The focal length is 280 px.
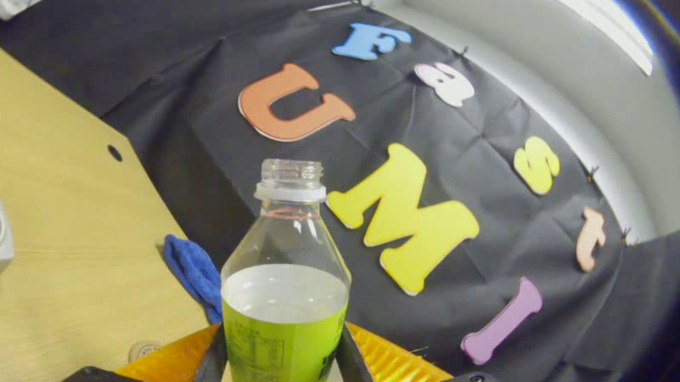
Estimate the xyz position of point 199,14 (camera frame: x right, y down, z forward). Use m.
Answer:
(-0.490, -0.803, 0.736)

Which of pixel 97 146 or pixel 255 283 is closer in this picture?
pixel 255 283

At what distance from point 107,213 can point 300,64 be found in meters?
0.885

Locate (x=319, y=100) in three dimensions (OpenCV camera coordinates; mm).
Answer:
(-58, -341, 857)

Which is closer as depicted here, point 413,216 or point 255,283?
point 255,283

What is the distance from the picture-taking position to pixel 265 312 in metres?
0.095

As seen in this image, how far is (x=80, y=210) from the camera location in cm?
26.2

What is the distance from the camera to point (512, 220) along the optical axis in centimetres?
72.9

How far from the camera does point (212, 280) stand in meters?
0.461

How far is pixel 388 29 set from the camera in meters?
1.115

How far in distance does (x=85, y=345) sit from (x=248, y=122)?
77.7cm

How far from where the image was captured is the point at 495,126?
907 mm

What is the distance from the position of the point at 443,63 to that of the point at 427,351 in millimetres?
1225

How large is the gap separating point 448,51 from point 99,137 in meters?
1.476

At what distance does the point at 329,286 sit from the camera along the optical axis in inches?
4.29

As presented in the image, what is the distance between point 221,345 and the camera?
102 mm

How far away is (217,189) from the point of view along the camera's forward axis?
0.670 meters

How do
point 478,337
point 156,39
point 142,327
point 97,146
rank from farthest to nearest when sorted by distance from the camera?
1. point 156,39
2. point 478,337
3. point 97,146
4. point 142,327

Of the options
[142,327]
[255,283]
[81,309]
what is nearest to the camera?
[255,283]

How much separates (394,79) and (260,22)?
0.671 metres

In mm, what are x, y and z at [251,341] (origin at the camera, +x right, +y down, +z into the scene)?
(-35, 73, 95)

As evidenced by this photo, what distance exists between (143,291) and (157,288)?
42 millimetres
